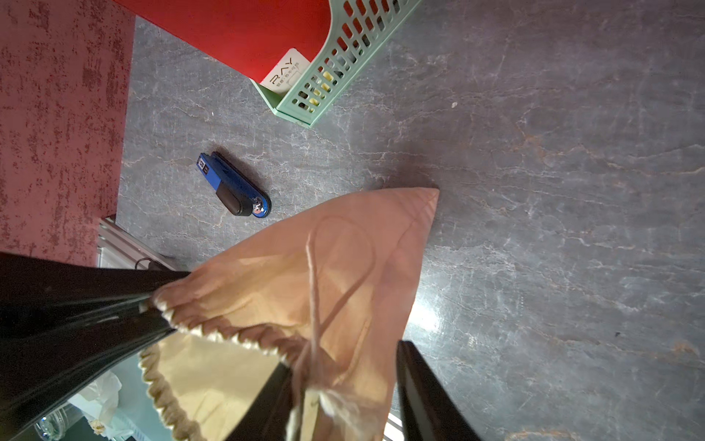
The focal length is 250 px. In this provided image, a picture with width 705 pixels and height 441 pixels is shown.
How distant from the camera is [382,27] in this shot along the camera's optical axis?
314 millimetres

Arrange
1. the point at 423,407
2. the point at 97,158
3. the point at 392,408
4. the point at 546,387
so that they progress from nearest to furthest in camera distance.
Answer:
the point at 423,407, the point at 546,387, the point at 392,408, the point at 97,158

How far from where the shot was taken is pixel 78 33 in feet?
1.59

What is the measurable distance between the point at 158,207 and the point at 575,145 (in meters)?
0.73

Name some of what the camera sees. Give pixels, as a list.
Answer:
- cord (312,275)

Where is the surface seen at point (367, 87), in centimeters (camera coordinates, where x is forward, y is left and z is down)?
(35.3, -2.8, -17.0)

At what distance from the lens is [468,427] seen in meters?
0.06

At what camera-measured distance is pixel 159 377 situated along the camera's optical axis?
118 mm

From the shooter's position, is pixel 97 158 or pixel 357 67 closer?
pixel 357 67

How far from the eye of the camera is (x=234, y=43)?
9.54 inches

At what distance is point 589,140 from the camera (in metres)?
0.27

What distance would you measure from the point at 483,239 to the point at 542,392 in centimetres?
19.5

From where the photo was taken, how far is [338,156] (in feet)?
1.25

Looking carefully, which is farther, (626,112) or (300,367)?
(626,112)

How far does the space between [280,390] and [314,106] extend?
1.131 ft

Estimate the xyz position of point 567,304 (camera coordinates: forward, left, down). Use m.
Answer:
(0.295, -0.263, 0.099)

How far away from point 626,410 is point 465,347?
174 millimetres

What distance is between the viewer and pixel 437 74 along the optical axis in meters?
0.32
